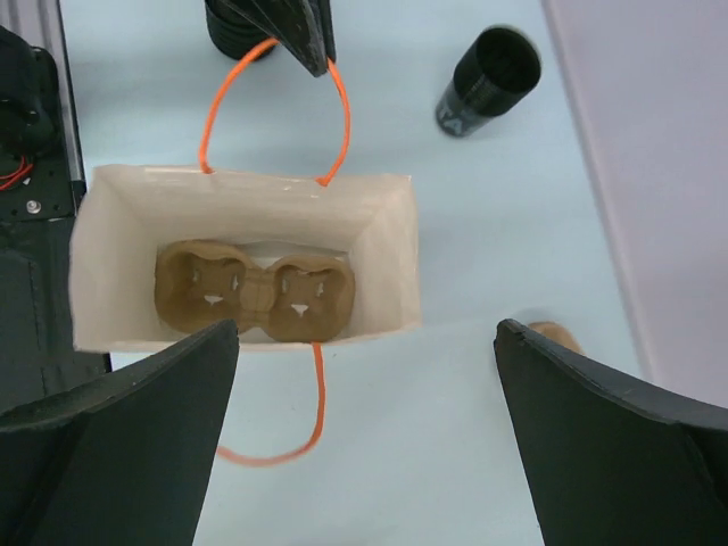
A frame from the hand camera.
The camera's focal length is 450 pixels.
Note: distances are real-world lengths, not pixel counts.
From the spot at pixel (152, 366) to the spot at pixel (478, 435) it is 555 millimeters.
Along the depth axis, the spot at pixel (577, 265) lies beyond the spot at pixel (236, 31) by 155 millimeters.
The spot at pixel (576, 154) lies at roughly 702 millimeters from the camera.
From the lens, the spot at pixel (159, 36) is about 556 millimeters away.
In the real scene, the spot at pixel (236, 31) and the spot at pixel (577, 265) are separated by 563 millimeters, point to point.
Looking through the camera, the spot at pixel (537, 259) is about 651 millimeters away.
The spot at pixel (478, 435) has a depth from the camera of 585 millimeters.
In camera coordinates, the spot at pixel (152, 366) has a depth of 101 millimeters.
